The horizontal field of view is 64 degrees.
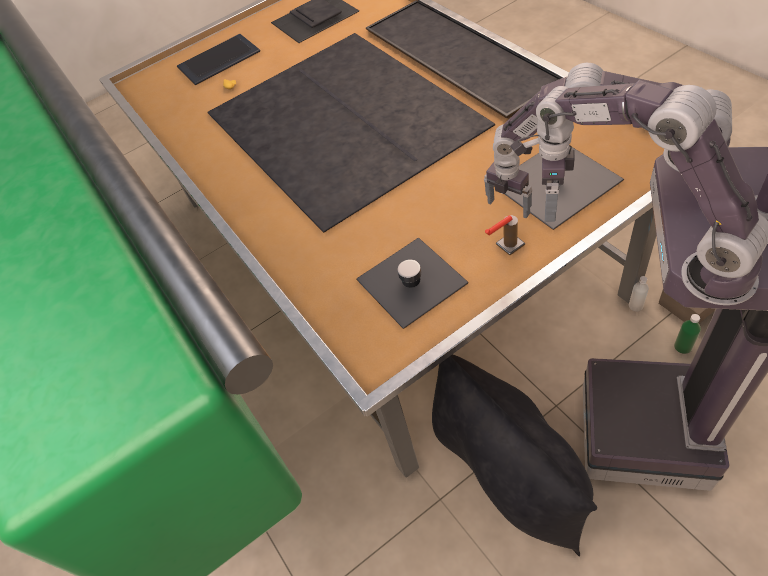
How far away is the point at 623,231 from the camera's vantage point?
2.978 m

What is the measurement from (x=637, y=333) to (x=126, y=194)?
6.883 feet

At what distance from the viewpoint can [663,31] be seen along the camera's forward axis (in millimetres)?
3845

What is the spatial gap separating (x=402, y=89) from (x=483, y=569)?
1.886m

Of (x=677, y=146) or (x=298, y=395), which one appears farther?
(x=298, y=395)

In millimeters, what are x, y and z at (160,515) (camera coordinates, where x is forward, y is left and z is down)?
(1219, 441, 449)

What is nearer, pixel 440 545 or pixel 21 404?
pixel 21 404

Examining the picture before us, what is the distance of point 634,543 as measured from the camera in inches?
84.58

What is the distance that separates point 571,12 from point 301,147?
2671mm

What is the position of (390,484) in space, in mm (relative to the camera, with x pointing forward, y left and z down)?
(2409, -25, 766)

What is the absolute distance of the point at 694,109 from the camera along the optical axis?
105.6 cm

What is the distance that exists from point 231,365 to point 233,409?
0.334 feet

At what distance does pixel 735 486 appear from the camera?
7.246ft

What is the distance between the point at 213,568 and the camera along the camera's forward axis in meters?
1.487

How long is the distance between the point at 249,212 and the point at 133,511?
4.373 ft

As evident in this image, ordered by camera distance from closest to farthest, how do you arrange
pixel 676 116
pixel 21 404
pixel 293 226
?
pixel 676 116, pixel 21 404, pixel 293 226

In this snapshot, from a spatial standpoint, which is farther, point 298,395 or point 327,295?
point 298,395

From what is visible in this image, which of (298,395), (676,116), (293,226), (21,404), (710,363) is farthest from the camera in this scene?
(298,395)

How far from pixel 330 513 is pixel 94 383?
1438 millimetres

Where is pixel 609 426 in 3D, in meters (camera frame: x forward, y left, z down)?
(2.164, -0.789, 0.485)

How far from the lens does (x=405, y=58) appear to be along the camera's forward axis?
2738 millimetres

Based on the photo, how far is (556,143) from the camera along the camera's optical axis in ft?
4.304

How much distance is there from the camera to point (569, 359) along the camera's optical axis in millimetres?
2613
